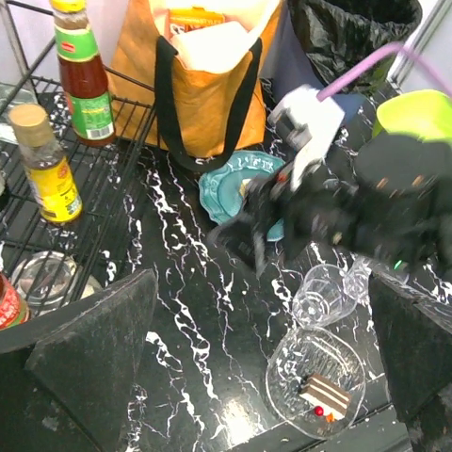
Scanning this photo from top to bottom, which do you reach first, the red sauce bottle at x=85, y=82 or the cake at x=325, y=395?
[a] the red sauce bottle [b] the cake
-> [a] the red sauce bottle
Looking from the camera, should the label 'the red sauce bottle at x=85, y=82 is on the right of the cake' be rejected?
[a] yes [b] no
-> [a] yes
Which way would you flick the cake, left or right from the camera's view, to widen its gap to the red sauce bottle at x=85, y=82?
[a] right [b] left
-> [a] right
